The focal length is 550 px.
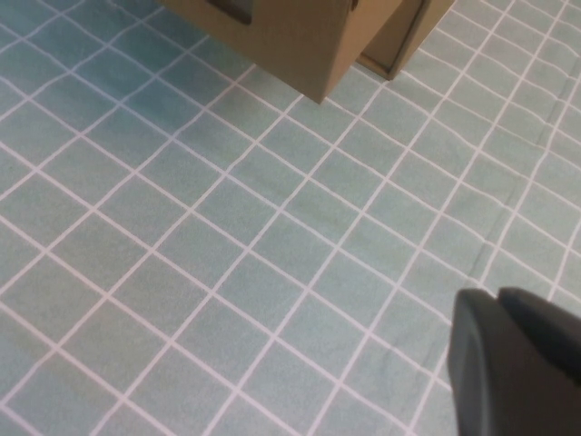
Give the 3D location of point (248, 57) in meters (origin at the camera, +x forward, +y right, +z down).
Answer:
(0.291, -0.018, -0.088)

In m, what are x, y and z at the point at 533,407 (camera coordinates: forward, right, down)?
(0.064, 0.029, 0.021)

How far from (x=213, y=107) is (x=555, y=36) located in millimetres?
373

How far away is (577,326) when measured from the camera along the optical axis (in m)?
0.092

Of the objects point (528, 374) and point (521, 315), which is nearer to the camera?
point (528, 374)

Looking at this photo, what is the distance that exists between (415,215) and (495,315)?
0.318m

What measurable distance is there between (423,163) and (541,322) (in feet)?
1.165

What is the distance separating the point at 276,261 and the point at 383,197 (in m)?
0.103

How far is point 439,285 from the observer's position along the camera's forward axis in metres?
0.381

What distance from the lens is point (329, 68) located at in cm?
26.3

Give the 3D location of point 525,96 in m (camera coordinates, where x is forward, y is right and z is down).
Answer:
(0.504, 0.220, -0.116)

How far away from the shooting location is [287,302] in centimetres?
35.1

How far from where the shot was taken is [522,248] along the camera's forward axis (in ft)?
1.354

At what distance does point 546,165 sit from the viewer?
46.3 centimetres

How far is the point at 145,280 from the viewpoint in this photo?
0.340 meters

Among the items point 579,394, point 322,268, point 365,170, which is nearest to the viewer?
point 579,394

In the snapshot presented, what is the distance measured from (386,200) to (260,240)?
0.344ft

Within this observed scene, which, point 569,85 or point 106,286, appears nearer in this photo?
point 106,286

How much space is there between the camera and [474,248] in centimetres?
40.4

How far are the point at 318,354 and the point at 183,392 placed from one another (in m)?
0.083

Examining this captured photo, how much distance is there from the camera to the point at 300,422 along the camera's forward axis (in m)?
0.315

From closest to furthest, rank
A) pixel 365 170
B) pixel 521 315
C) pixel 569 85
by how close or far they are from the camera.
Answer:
pixel 521 315, pixel 365 170, pixel 569 85
